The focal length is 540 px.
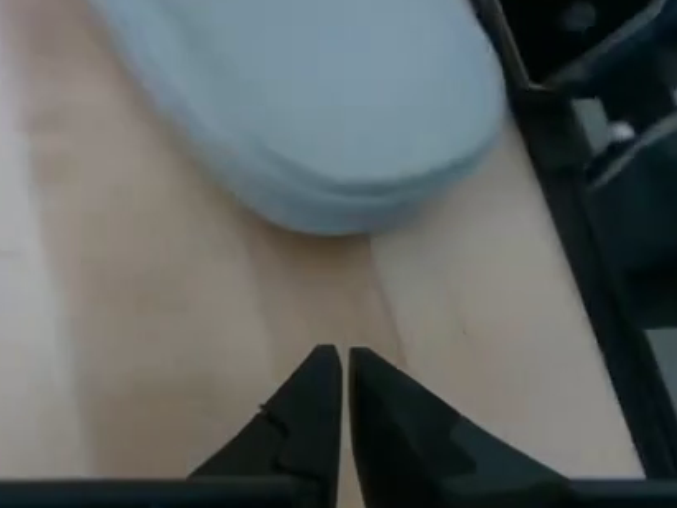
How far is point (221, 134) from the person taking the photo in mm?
108

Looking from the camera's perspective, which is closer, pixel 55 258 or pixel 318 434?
pixel 318 434

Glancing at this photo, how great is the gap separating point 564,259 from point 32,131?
157 millimetres

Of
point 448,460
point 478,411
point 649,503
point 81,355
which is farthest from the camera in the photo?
point 478,411

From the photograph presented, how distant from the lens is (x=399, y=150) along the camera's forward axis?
121 mm

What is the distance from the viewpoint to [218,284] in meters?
0.128

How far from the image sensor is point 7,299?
107 millimetres

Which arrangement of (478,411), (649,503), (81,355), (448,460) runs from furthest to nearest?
1. (478,411)
2. (81,355)
3. (448,460)
4. (649,503)

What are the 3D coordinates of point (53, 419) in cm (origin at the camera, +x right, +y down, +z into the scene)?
(-5.9, 3.4, 10.4)

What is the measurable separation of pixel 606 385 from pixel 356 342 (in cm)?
8.5

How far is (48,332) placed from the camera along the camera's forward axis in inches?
4.27

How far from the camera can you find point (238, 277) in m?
0.130

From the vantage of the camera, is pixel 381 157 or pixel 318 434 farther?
pixel 381 157

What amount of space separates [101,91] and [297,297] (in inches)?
2.79

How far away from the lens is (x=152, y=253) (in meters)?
0.123

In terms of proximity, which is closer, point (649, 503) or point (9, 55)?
point (649, 503)

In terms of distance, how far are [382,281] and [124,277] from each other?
0.068 meters

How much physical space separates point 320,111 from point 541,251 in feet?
0.304

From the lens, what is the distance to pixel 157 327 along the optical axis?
0.118 m

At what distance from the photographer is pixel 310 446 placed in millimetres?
63

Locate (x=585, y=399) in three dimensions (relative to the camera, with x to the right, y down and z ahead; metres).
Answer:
(0.074, 0.044, 0.164)

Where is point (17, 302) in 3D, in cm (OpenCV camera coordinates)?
(-6.8, 1.0, 10.7)

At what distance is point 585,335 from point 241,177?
0.122 meters
